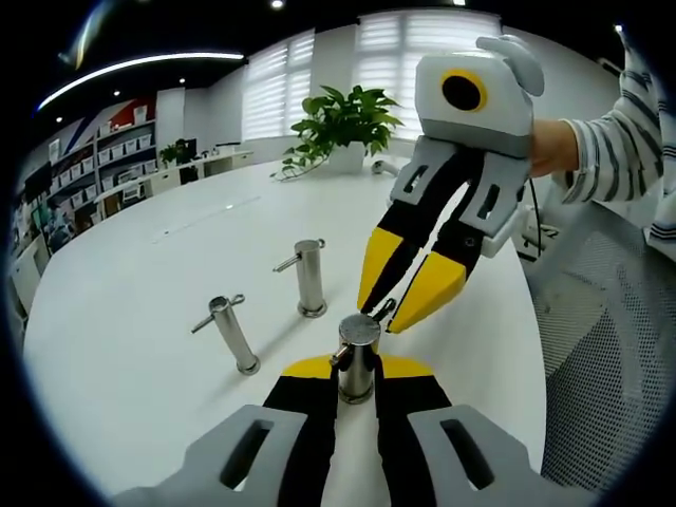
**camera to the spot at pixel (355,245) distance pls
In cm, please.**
Close to 31.2 centimeters.

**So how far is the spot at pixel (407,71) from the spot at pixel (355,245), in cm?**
It's about 257.0 centimeters.

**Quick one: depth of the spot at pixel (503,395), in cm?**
Depth: 11.8 centimeters.

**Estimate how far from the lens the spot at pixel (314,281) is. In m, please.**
That's 0.175 meters.

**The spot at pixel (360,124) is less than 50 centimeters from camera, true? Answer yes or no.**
No.

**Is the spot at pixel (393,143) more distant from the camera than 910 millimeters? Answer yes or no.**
Yes.

